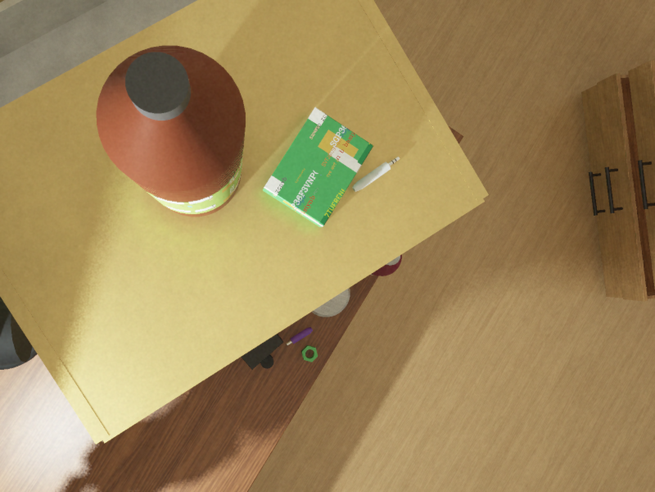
Give me the direct distance from the plug at pixel column 300, row 335 to the bottle at pixel column 175, row 127. A rough figure will do. Tell me briefly. -> Looks like 848 millimetres.
Give me the direct distance from the box at pixel column 318, row 167 to the spot at column 112, row 369. A rough figure will do. Tell me briefly. -> Looks like 268 millimetres.
Give me the direct distance from the spot at column 396, row 266 to the spot at column 399, row 33. A rough figure will do. Tell me briefly. -> Looks like 1058 millimetres.
Give me the direct distance from the spot at column 463, row 230 to the spot at column 38, row 363. A rough figure will do. Tell me briefly. -> Looks like 1210 millimetres.
Give me the direct distance from the spot at column 268, row 362 to the spot at column 134, row 257. A rough figure will do. Tell me briefly. -> Looks like 565 millimetres.
what depth is the box at pixel column 318, row 167 at
A rough figure will do. Tell me briefly. -> Roughly 612 millimetres.
